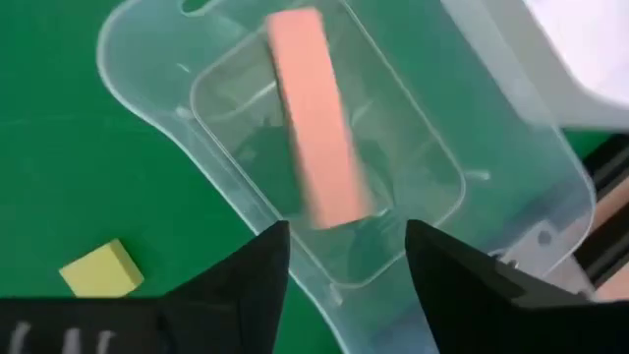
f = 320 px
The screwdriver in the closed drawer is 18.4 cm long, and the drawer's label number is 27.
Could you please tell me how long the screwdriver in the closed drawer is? 18.4 cm
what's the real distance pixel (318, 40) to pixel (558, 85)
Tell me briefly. The real-world distance between pixel (318, 40) and pixel (558, 85) is approximately 13.2cm.
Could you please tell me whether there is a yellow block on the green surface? Yes, there is a yellow block on the green surface.
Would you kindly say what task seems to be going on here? The robot or operator seems to be moving blocks into or out of a clear plastic tray.
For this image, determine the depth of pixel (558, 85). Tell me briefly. From the lens, pixel (558, 85) is about 16.9cm away.
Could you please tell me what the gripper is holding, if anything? The gripper doesn't appear to be holding anything, as its fingers are apart.
